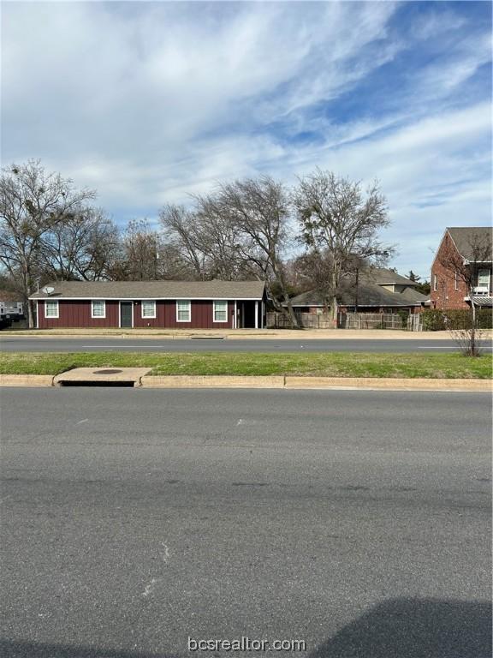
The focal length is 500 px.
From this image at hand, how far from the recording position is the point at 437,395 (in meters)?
9.57

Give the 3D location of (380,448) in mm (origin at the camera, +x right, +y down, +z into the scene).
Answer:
(1637, 1459, 6051)

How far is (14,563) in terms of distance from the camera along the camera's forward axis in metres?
3.39

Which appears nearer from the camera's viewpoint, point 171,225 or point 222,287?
point 222,287

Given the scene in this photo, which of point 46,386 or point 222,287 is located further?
point 222,287

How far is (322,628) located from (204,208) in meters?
47.2

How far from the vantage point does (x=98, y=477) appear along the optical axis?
16.6 feet

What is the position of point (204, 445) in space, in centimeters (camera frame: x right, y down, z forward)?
(-53, 145, 621)

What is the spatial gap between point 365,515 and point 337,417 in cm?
356

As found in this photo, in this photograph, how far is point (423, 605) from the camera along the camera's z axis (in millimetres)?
2926

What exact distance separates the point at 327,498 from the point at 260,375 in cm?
657

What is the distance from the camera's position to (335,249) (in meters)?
43.1

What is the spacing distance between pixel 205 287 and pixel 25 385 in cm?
2677

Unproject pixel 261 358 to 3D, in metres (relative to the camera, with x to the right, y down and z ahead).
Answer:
(0.40, 0.80, 13.37)

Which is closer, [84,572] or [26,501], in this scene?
[84,572]

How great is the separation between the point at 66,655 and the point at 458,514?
317 centimetres

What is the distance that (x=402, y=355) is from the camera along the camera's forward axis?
14.0 metres

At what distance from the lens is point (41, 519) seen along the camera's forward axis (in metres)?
4.08

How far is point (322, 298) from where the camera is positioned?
158ft

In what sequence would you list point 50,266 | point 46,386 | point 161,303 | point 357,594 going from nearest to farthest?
point 357,594 → point 46,386 → point 161,303 → point 50,266

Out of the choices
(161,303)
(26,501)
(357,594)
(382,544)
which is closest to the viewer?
(357,594)

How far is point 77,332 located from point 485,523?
2887 centimetres

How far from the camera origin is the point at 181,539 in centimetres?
371
